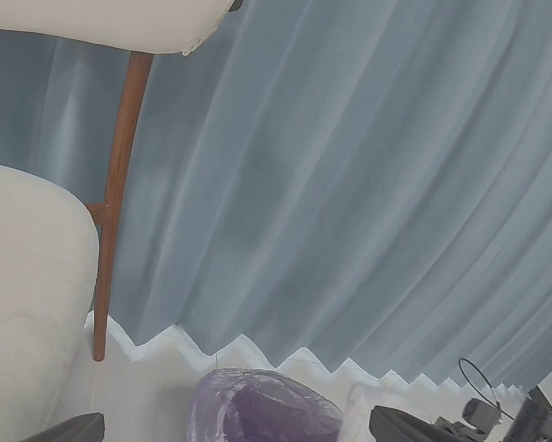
Q1. Between pixel [447, 289] and pixel [128, 381], what's closest to the camera?
A1. pixel [128, 381]

Q2. Is the distance from the camera to pixel [175, 187] smaller than the distance from the camera to pixel [443, 161]?
A2. yep

Q3. Which is nearer to us in this shot, pixel [147, 178] or pixel [170, 294]?
A3. pixel [147, 178]

Q4. How much distance separates the camera from pixel [413, 219]?
A4. 67.6 centimeters

Q5. Any idea how far pixel [147, 178] is from pixel [413, 219]?
A5. 59.4 centimeters

